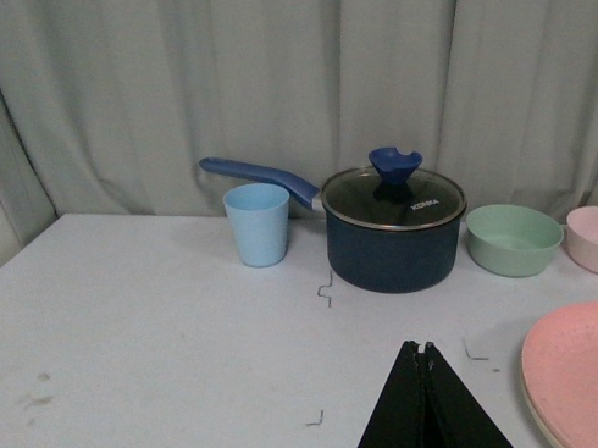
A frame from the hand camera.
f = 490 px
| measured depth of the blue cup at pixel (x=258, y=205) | 24 inches. |
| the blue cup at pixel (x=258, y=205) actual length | 4 inches. |
